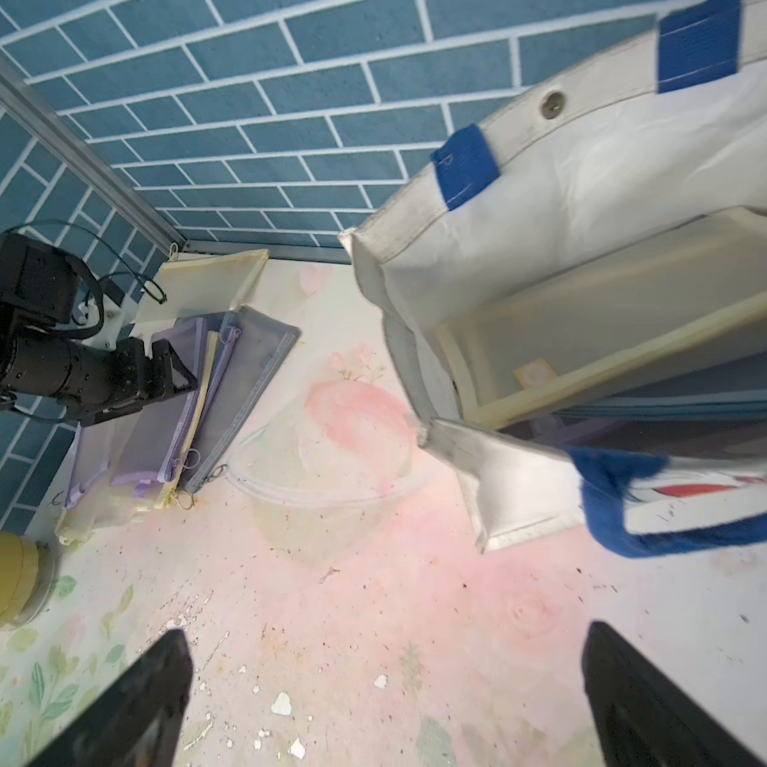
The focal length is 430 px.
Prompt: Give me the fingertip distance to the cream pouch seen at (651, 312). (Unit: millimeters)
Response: 274

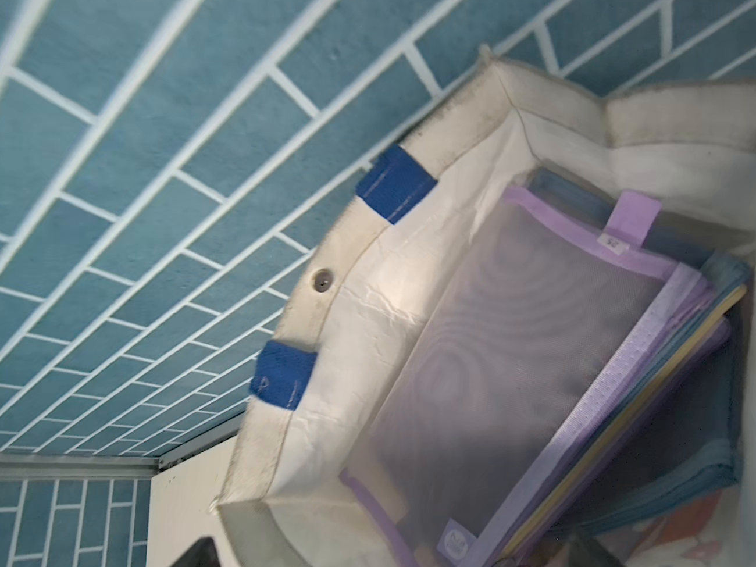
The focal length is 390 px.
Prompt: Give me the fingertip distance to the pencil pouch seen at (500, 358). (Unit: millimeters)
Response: 165

